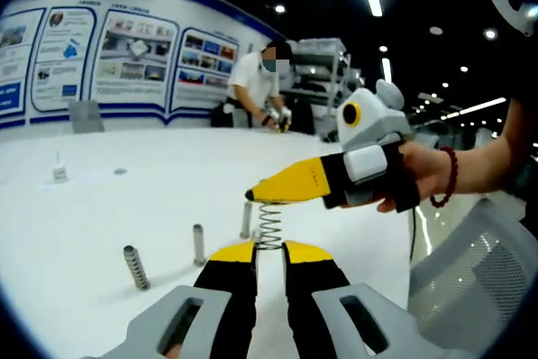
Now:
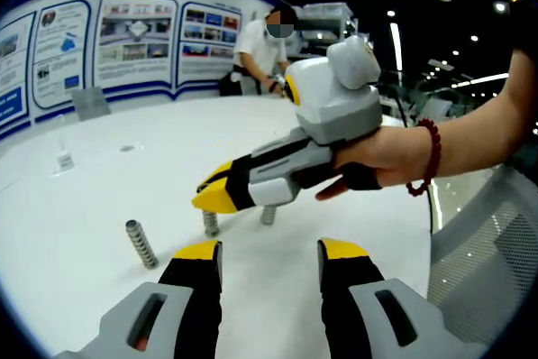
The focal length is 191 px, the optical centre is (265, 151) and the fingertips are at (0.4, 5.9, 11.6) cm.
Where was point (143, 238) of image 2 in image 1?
[138, 263]
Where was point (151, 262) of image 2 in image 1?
[144, 284]
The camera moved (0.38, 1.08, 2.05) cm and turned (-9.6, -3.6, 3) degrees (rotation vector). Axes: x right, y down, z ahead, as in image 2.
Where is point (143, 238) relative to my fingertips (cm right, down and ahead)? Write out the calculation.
Match in image 1: (138, 263)
Lens distortion: too large to triangulate
Estimated depth ≈ 13.2 cm
Right of the camera ≈ -10.9 cm
Down from the camera ≈ 7.8 cm
From the fingertips = (right, down, depth) - fingertips = (-10.9, 7.8, 13.2) - (0.4, 5.9, 11.6) = (-11.3, 1.9, 1.6) cm
Between the fingers? no
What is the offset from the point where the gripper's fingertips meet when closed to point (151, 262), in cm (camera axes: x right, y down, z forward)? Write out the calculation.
Match in image 1: (144, 284)
Lens distortion: too large to triangulate
Estimated depth ≈ 14.0 cm
Right of the camera ≈ -11.2 cm
Down from the camera ≈ 10.9 cm
From the fingertips = (right, down, depth) - fingertips = (-11.2, 10.9, 14.0) - (0.4, 5.9, 11.6) = (-11.6, 5.0, 2.4) cm
Between the fingers? no
